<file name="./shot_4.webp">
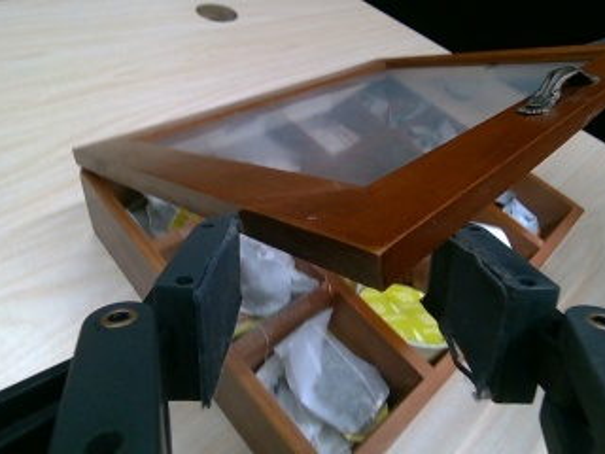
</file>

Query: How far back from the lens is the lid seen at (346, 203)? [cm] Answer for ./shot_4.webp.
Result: 9.9 cm.
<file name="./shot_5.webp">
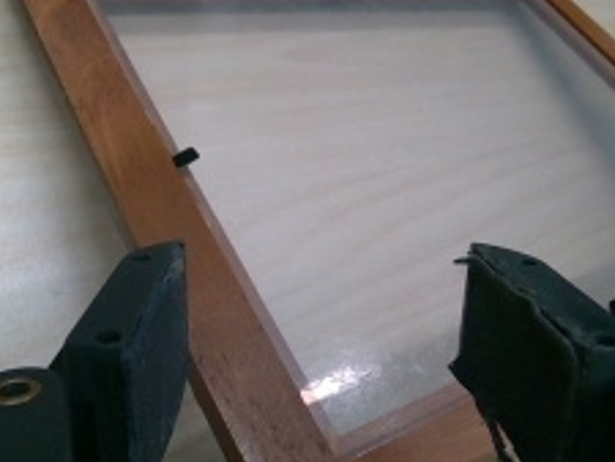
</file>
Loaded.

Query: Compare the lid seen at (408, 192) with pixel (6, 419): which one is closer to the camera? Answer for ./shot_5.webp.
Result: Pixel (6, 419).
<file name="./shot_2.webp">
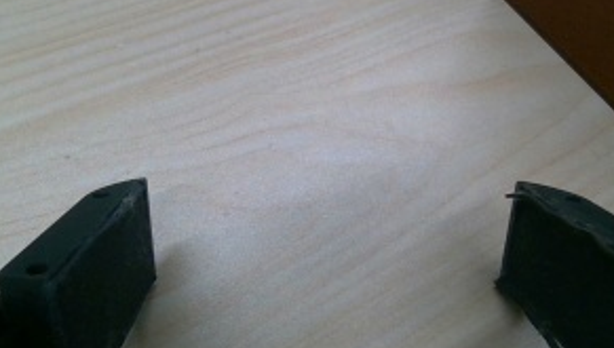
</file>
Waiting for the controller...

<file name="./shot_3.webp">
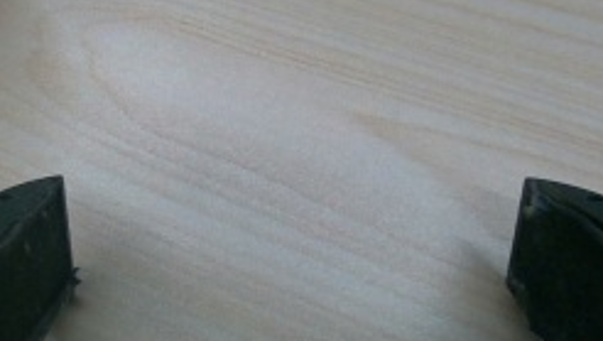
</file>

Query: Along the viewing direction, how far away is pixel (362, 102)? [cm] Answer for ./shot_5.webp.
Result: 23.3 cm.
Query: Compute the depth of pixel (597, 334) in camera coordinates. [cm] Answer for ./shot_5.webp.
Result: 7.4 cm.
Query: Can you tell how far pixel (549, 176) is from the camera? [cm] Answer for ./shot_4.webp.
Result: 40.0 cm.
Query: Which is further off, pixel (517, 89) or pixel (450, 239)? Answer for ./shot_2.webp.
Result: Pixel (517, 89).
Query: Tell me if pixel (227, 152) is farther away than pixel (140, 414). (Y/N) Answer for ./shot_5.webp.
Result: Y.
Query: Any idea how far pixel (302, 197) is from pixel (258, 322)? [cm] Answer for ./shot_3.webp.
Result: 2.7 cm.
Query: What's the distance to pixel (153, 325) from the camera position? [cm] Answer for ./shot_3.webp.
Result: 9.5 cm.
